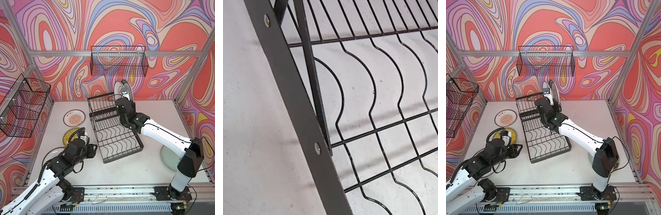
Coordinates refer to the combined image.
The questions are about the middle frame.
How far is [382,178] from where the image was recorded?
0.872ft

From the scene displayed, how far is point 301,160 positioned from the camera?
0.262 metres

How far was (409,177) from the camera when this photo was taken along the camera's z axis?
0.272m

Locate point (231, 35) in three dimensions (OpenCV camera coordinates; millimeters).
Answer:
(-80, -55, 291)

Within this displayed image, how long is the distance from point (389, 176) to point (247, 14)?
18.8 centimetres

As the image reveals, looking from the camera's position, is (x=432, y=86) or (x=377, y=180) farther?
(x=432, y=86)

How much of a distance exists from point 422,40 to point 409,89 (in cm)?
7.3

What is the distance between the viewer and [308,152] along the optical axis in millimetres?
231

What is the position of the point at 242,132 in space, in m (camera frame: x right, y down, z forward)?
(-0.067, 0.021, 0.259)

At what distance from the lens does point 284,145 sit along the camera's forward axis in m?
0.263

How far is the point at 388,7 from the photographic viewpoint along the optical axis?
352 mm

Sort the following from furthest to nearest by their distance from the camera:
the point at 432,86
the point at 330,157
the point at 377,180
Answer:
the point at 432,86 > the point at 377,180 > the point at 330,157

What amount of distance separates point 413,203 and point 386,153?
52 mm

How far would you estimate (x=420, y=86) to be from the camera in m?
0.324

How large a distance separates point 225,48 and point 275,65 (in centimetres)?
5.5

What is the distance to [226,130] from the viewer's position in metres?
0.257

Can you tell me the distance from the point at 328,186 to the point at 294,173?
0.178 feet

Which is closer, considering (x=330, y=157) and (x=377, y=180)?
(x=330, y=157)

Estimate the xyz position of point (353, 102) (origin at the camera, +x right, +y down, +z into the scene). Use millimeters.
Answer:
(24, -4, 288)

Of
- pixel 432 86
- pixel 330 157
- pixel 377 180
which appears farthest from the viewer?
pixel 432 86

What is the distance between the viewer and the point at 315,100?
0.210m

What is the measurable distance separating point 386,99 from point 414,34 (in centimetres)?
10.1
